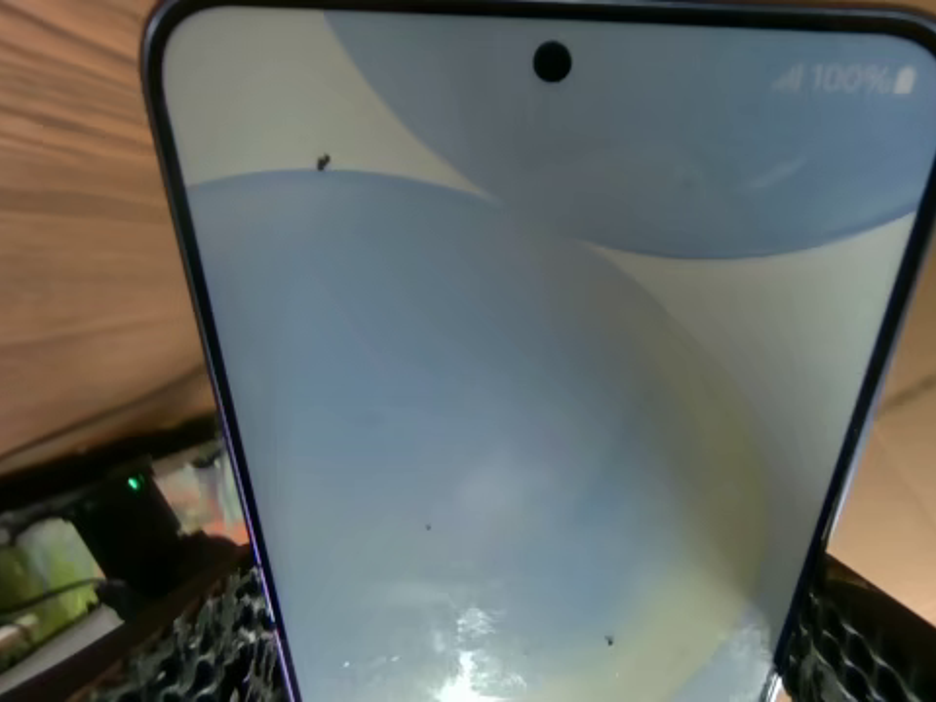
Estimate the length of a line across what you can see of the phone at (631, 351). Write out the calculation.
Real span ≈ 7.6 cm
Endpoints: (207, 351), (888, 351)
Span in the image = 888 − 207 = 681 px
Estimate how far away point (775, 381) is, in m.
0.07
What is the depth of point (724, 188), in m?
0.06
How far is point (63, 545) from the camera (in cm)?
48.2
